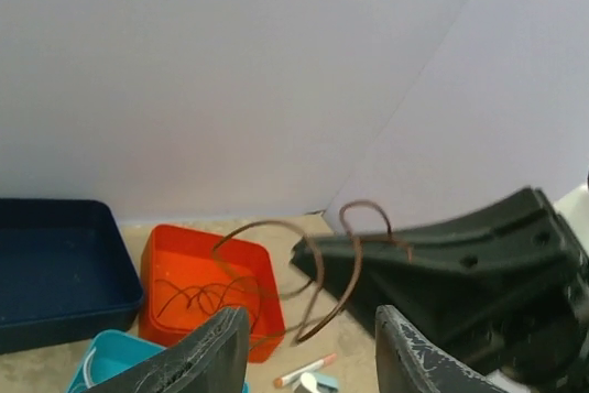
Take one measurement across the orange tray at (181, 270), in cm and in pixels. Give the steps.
Real size ≈ 19.6 cm
Edge pixels: (144, 281), (280, 306)
Size in pixels = √((280 - 144)² + (306 - 281)²) = 138 px
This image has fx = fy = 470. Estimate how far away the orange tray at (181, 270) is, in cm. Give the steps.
Depth = focal length · real size / size in pixels = 470 · 19.6 / 138 = 66.8 cm
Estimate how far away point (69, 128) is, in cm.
56.1
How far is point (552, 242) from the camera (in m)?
0.20
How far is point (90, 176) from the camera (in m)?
0.63
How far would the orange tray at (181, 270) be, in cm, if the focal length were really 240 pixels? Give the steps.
Depth = focal length · real size / size in pixels = 240 · 19.6 / 138 = 34.1 cm
